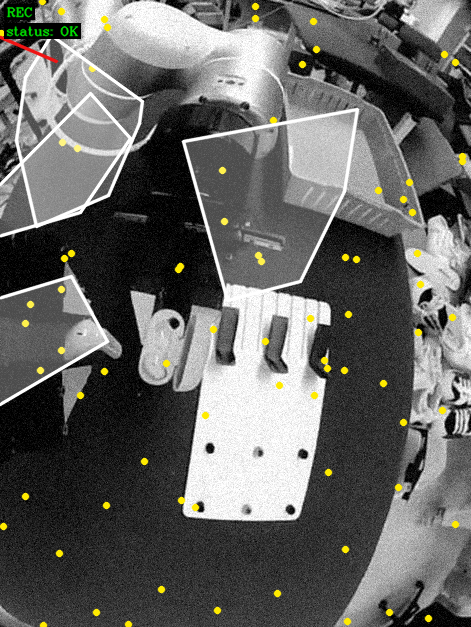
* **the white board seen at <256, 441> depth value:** 12.3 inches
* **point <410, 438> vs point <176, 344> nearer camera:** point <176, 344>
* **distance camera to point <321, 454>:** 13.1 inches
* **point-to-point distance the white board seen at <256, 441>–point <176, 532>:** 6.4 inches
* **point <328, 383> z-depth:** 14.0 inches
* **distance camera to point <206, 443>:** 11.9 inches
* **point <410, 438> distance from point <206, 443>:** 42.4 inches
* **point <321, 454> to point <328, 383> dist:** 3.9 inches
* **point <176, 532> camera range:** 10.8 inches
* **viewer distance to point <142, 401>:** 12.1 inches
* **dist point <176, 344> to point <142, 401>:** 6.8 inches
